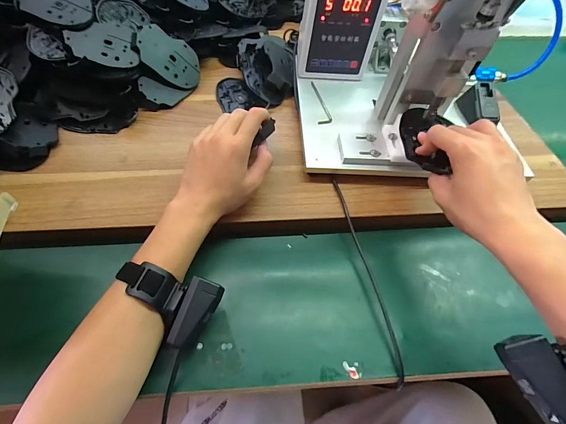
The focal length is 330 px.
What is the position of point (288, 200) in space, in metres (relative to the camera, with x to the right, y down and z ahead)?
(0.006, -0.014, 0.441)

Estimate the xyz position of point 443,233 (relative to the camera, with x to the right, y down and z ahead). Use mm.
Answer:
(207, 28, 458)

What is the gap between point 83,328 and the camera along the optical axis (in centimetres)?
29.1

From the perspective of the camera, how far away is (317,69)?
560mm

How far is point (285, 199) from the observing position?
1.446 feet

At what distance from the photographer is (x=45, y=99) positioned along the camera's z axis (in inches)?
18.79

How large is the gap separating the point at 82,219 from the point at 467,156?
0.42 metres

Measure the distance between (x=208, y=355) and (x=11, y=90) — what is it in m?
0.45

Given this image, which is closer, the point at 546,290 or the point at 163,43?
the point at 546,290

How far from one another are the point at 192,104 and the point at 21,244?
329mm

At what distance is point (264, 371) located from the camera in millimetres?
345

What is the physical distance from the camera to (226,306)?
37.7 cm

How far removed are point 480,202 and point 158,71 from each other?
1.553 ft

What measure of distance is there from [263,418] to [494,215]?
377 mm

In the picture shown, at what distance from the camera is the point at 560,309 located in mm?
283

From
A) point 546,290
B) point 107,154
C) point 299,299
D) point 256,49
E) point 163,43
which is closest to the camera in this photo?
point 546,290

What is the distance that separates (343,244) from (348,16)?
33.1 cm

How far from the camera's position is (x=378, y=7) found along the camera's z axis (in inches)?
19.25

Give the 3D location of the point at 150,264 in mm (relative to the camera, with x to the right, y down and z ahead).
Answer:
(-133, 52, 320)

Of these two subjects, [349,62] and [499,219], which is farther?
[349,62]

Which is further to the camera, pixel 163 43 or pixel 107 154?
pixel 163 43

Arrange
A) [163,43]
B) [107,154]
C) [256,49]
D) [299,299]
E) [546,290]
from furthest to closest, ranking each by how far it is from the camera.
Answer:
[256,49]
[163,43]
[107,154]
[299,299]
[546,290]

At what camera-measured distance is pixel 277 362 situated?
352 mm
